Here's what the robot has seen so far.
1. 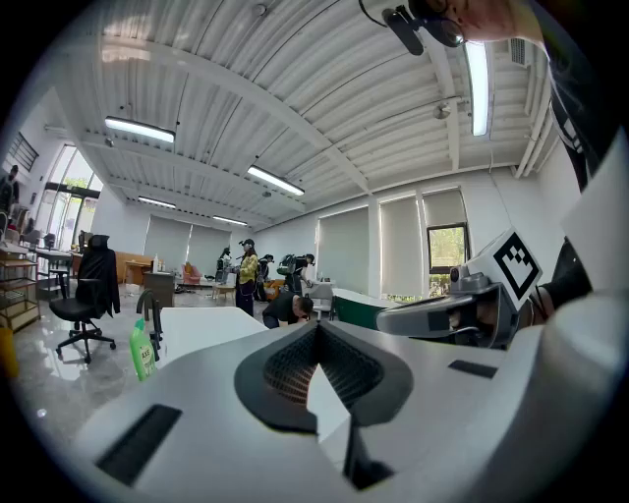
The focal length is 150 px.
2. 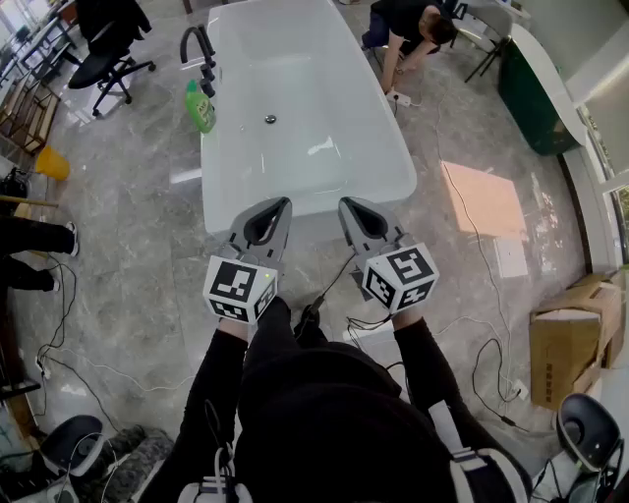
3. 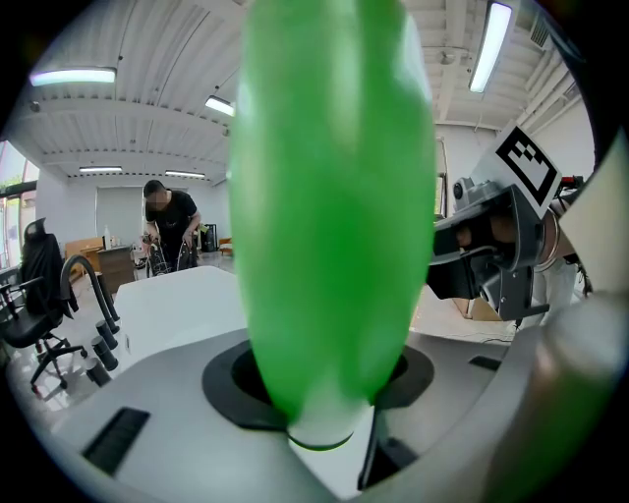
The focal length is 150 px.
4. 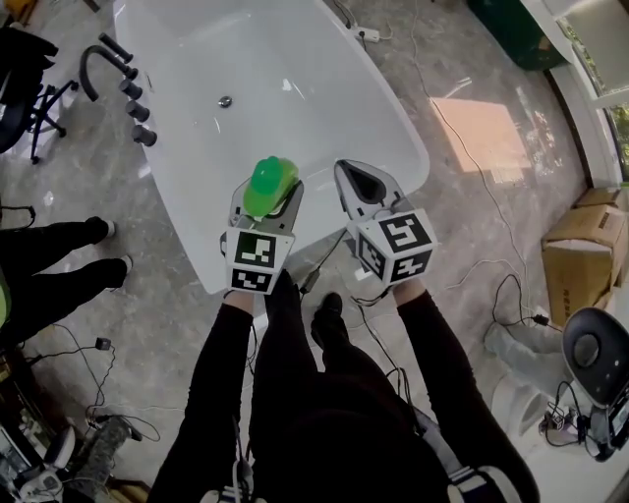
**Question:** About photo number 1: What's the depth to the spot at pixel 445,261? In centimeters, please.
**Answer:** 200 cm.

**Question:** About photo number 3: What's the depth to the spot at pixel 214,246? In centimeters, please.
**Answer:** 466 cm.

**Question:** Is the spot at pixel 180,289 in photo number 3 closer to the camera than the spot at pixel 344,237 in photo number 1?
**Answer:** Yep.

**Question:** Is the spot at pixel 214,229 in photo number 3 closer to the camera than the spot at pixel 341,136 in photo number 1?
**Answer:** Nope.

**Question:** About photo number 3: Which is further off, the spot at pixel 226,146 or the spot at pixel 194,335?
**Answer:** The spot at pixel 226,146.

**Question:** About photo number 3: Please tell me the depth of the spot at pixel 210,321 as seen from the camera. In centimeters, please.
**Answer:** 44 cm.

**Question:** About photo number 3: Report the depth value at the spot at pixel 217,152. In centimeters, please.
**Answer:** 286 cm.

